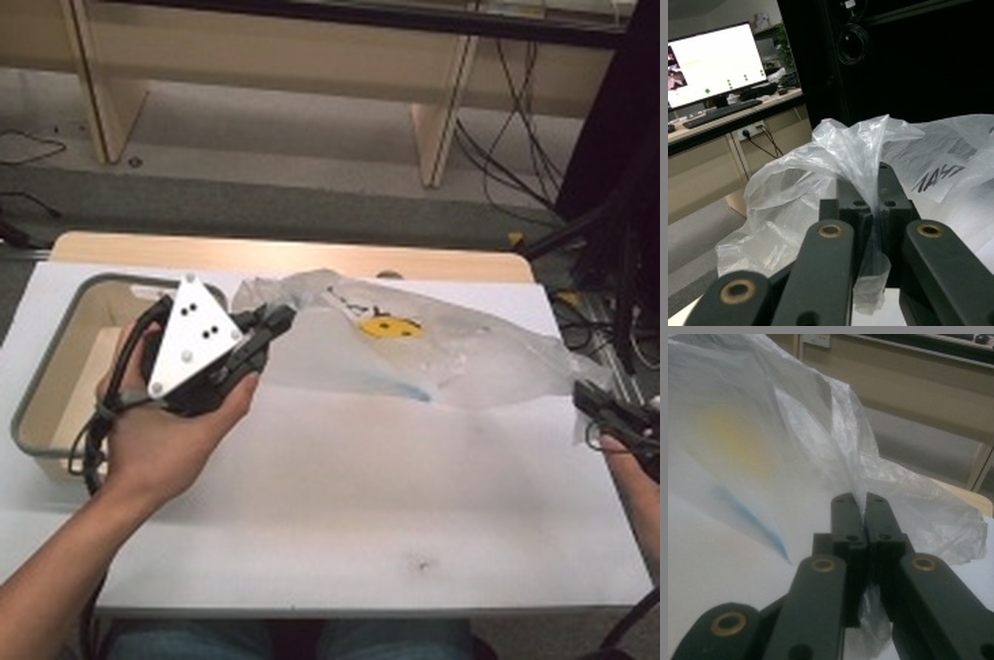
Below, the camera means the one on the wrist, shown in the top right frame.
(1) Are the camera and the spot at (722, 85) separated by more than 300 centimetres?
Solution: No.
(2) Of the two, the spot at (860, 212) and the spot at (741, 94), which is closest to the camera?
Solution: The spot at (860, 212).
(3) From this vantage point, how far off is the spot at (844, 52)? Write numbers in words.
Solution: One hundred thirty-five centimetres.
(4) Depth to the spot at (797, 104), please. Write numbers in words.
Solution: One hundred forty-one centimetres.
